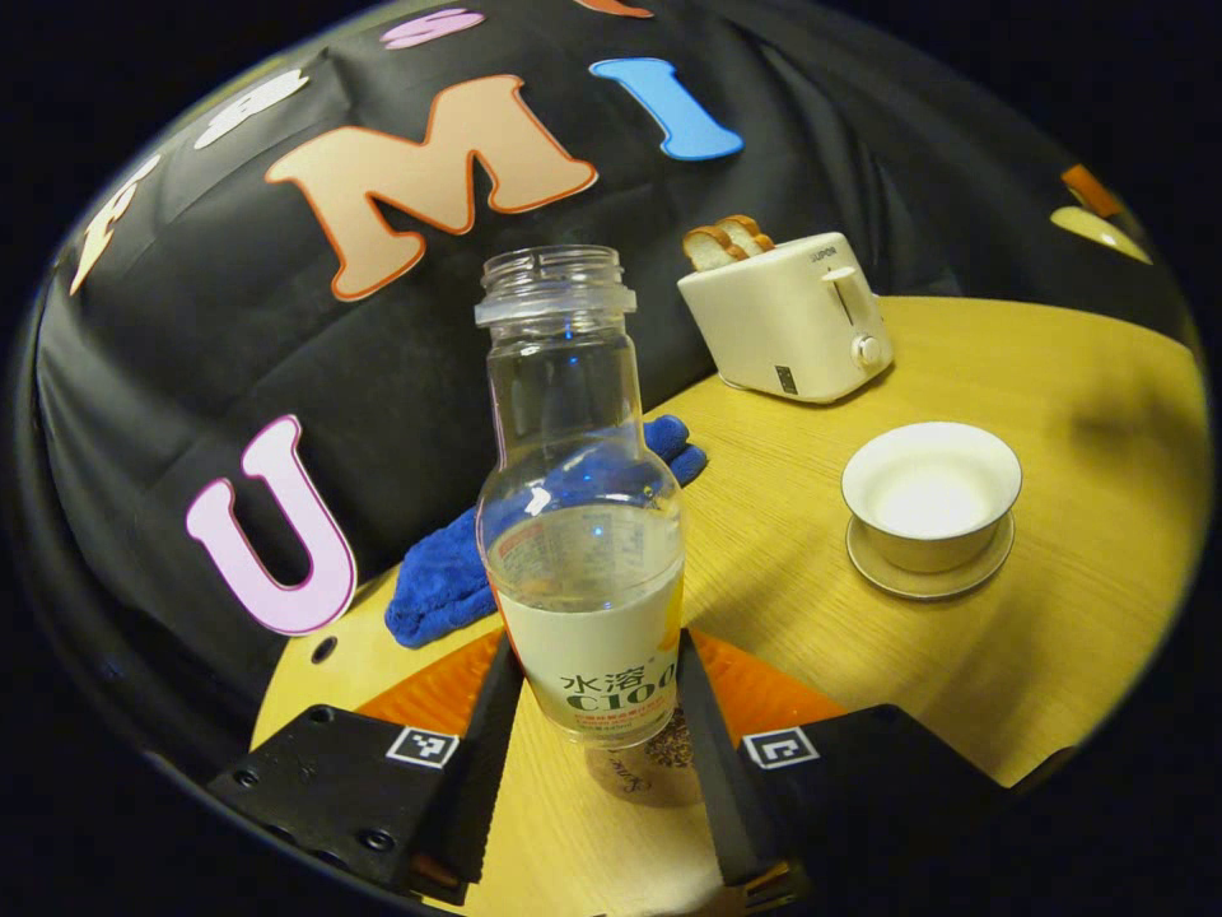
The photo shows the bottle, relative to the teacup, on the left.
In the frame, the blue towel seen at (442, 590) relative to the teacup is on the left.
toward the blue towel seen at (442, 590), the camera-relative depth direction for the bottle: farther
